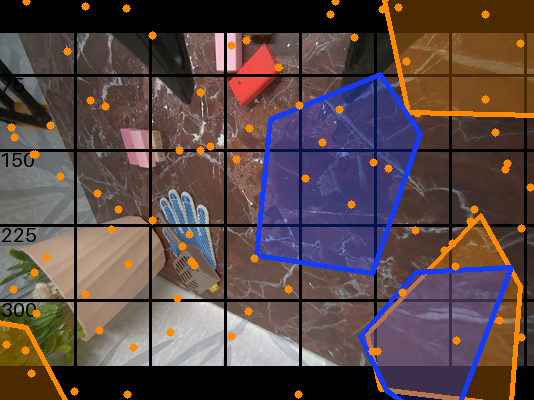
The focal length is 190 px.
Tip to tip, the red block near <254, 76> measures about 0.06 meters.
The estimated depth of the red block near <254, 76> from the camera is 0.21 meters.
